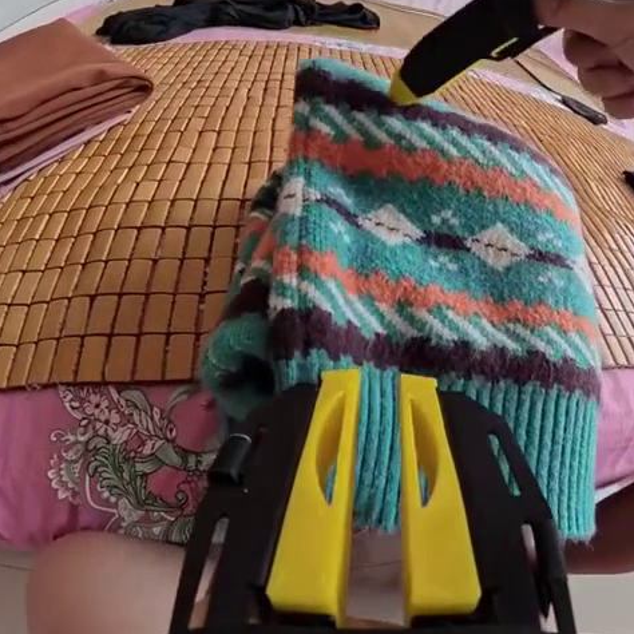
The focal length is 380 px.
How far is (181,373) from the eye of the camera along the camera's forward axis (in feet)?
1.007

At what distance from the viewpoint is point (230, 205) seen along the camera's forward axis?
0.430 m

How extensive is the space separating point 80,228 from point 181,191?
12.6cm

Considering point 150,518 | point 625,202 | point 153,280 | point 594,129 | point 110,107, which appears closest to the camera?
point 150,518

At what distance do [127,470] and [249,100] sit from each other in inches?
23.65

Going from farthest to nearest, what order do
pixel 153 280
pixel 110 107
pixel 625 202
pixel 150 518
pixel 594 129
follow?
pixel 594 129, pixel 625 202, pixel 110 107, pixel 153 280, pixel 150 518

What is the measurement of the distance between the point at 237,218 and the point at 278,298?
239 millimetres

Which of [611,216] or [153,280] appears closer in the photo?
[153,280]

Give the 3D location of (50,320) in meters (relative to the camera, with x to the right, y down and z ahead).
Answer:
(-0.262, -0.005, 0.326)

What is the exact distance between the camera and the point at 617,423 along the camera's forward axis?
32.9 centimetres

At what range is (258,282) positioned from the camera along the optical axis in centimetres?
24.2

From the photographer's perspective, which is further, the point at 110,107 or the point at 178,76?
the point at 178,76

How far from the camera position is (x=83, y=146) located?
1.690ft

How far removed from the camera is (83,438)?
0.269 metres

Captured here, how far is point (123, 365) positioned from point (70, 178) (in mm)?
336

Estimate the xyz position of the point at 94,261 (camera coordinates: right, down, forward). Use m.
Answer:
(-0.238, -0.064, 0.371)

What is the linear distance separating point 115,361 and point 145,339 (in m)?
0.033

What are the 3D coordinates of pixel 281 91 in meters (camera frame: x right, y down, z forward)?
(-0.078, -0.419, 0.646)

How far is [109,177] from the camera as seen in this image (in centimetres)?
46.1

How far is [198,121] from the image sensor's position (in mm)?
556

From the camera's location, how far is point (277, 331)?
8.11 inches

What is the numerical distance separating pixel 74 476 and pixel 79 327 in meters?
0.134
